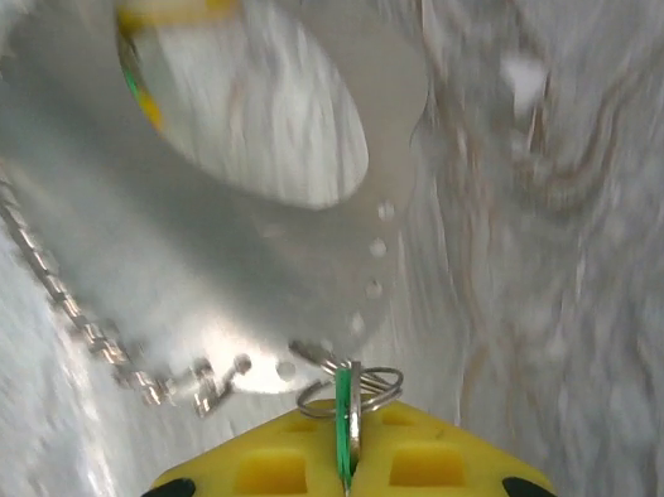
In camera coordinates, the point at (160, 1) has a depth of 18.2 cm.
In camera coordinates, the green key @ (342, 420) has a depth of 7.4 cm.
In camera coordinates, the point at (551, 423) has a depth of 17.8 cm.
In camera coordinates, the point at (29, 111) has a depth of 17.4 cm.
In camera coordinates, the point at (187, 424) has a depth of 16.8 cm.
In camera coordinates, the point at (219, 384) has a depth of 17.0 cm.
